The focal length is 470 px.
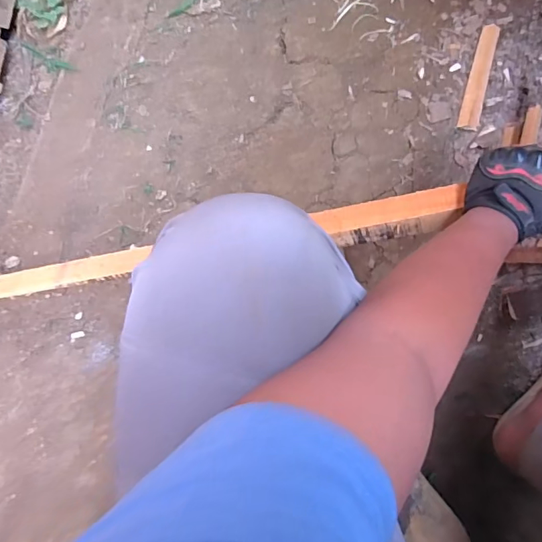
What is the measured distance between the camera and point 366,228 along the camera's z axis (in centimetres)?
57.0

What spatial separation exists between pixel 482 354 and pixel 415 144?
0.36 meters

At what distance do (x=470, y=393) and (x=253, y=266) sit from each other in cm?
59.4

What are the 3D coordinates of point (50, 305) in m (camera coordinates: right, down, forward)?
(-0.378, 0.056, 0.932)

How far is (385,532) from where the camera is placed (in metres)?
0.22

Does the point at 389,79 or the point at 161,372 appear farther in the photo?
the point at 389,79

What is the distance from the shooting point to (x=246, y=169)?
830mm

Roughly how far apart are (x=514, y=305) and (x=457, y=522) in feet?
1.04

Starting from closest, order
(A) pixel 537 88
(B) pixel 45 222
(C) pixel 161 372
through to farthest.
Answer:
(C) pixel 161 372, (A) pixel 537 88, (B) pixel 45 222

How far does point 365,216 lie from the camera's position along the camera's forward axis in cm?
57.6

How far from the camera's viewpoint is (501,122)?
0.72 meters

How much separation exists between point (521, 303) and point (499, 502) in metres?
0.32

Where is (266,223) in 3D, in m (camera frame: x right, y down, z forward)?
(0.001, -0.031, 0.295)

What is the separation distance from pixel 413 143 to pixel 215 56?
15.32 inches

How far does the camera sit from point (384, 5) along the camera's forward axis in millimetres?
777

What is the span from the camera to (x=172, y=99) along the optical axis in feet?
2.85

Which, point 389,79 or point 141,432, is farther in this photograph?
point 389,79

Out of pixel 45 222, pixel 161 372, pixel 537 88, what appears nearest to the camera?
pixel 161 372

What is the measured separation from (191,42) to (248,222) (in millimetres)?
691

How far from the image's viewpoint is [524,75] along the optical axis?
71.4cm

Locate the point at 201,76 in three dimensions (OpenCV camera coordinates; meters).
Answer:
(-0.112, -0.351, 0.854)

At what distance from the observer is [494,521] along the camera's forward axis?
2.397 feet

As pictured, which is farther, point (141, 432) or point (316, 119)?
point (316, 119)
